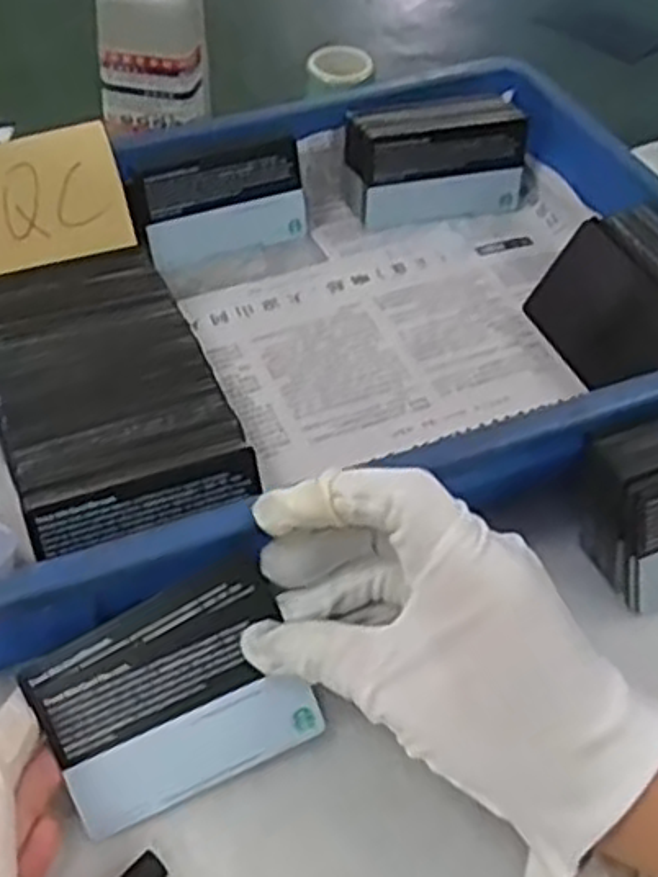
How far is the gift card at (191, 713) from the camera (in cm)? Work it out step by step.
Endpoints: (41, 729), (279, 614)
Physical size ≈ 8.8 cm
Size in pixels = √((279 - 41)² + (729 - 614)²) = 264 px
Focal length ≈ 970 px
Depth = focal length × physical size / size in pixels = 970 × 8.8 / 264 = 32.3 cm
